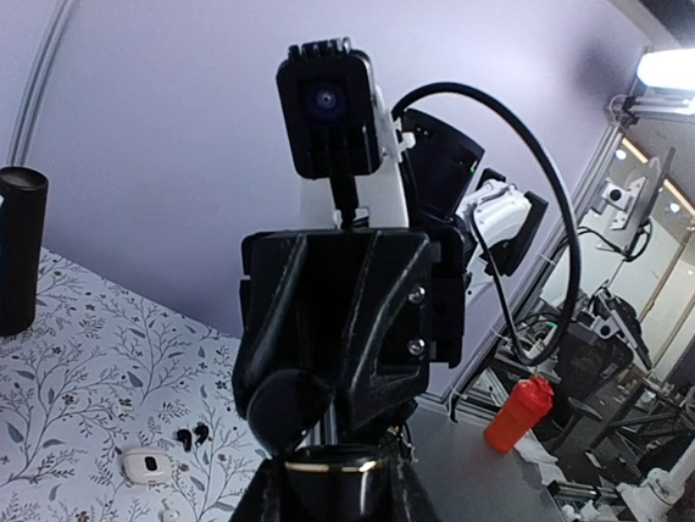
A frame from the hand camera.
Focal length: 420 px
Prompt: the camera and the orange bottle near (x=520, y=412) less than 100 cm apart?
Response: yes

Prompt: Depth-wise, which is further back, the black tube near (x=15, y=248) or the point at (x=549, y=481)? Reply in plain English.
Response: The point at (x=549, y=481) is further away.

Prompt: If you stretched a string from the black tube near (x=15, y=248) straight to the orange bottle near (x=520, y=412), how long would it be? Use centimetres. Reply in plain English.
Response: About 89.0 cm, straight-line.

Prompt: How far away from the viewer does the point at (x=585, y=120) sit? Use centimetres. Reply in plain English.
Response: Looks like 68.5 cm.

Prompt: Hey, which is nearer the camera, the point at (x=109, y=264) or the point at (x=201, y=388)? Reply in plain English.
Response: The point at (x=201, y=388), it seems.

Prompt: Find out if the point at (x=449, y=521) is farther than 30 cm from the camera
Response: yes

